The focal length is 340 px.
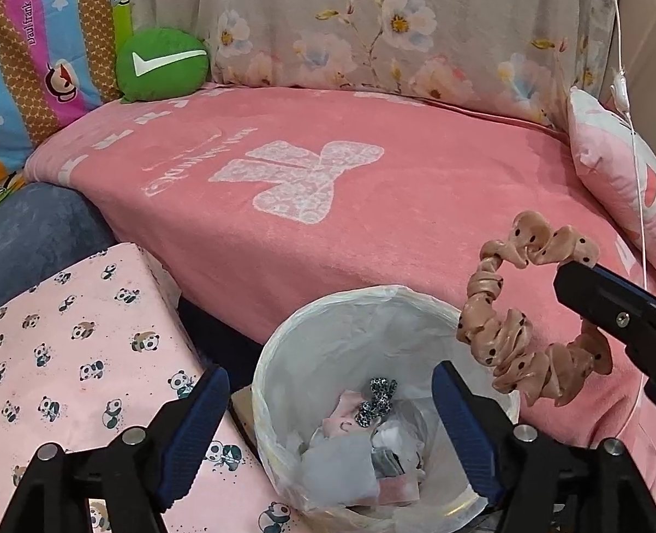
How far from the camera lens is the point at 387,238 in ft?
1.28

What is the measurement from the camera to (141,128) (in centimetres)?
70.9

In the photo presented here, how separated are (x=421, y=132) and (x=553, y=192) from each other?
296mm

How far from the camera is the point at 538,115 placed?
684 millimetres

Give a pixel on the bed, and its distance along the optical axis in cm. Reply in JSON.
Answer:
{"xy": [324, 194], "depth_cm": 45.5}

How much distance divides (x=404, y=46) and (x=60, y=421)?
3.267 ft

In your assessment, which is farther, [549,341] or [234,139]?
[234,139]

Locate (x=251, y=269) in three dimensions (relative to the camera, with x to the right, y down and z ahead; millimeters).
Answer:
(-100, 3, 435)

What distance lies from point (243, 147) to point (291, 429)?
1.572 feet

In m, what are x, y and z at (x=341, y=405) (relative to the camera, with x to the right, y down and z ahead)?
(0.019, 0.194, 0.443)

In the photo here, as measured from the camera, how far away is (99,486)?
0.183 feet

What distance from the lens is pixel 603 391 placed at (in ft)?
0.90

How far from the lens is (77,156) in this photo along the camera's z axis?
0.62 m

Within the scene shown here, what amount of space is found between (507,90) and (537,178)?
343 mm

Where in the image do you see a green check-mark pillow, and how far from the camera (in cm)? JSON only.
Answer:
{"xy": [160, 64], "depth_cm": 89.0}

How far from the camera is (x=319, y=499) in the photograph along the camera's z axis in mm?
201

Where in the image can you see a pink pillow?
[629, 194]

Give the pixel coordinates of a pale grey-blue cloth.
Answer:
[340,461]

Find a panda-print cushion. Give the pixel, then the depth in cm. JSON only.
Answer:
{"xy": [51, 358], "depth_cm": 28.7}

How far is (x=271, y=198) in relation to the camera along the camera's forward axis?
1.438 feet

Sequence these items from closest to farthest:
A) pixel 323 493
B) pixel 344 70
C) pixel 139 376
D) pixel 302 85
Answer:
pixel 323 493, pixel 139 376, pixel 344 70, pixel 302 85

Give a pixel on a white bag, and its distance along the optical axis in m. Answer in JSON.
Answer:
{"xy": [269, 352], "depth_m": 0.298}

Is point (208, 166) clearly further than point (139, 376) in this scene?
Yes
